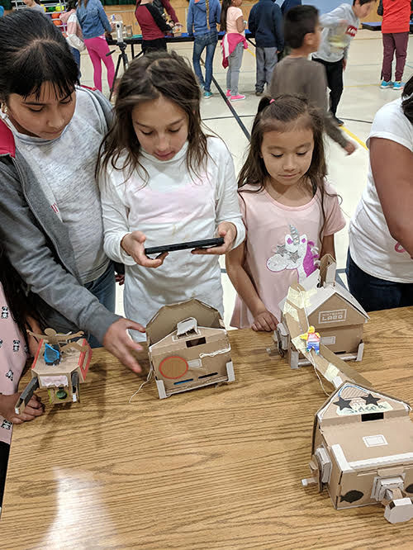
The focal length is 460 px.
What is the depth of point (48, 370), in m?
1.007
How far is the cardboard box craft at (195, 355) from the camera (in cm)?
101.8
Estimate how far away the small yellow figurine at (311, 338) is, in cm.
100.6
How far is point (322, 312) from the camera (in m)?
1.067
